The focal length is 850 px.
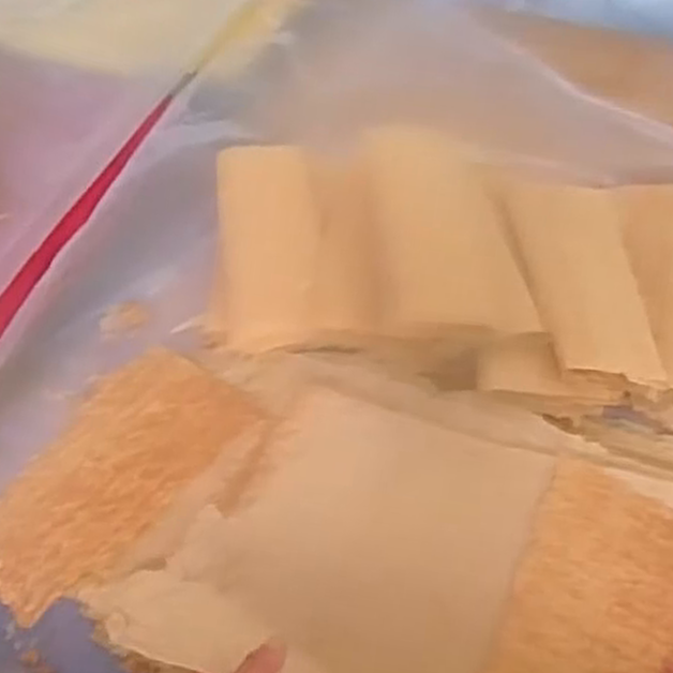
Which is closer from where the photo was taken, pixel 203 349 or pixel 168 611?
pixel 168 611

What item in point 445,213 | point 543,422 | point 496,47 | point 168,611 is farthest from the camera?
point 496,47

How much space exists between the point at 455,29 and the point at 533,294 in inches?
13.14

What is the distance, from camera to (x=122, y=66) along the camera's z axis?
953 mm

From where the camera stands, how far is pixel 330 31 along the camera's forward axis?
1000 mm

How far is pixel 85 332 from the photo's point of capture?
2.786 feet

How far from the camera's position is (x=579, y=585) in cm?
59.4

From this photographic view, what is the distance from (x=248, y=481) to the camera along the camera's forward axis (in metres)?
0.684

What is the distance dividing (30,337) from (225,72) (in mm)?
408

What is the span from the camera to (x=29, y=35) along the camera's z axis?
3.164 ft

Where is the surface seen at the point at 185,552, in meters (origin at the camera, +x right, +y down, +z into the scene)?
(-0.116, 0.167, 0.646)

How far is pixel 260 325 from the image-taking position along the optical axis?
2.687ft

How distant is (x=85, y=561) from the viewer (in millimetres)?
659

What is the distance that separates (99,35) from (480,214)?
499mm

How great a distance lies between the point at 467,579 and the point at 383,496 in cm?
9.2

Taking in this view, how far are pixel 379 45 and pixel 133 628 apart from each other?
69.5 cm

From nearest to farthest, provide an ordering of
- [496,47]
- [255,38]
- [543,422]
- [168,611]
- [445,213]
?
[168,611] → [543,422] → [445,213] → [496,47] → [255,38]

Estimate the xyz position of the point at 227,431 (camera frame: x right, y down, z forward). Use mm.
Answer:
(-96, 84, 747)

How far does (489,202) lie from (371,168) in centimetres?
12.3

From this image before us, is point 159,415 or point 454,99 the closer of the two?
point 159,415

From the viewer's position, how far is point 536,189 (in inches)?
34.54

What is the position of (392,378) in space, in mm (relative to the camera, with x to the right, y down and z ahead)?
(50, 38, 756)

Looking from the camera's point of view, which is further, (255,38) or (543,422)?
(255,38)
